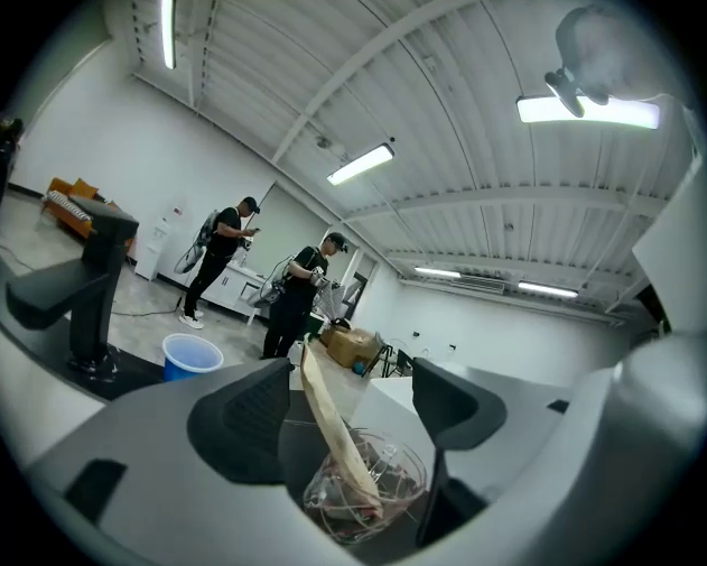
* **more remote of pixel x=316, y=352 and pixel x=504, y=225:** pixel x=316, y=352
* **depth to pixel x=216, y=189:** 2.1 meters
* **viewer distance to pixel x=481, y=327:** 3.5 meters
* **pixel x=347, y=209 z-depth:** 3.5 meters
* **pixel x=400, y=262 distance to camera:** 4.5 meters
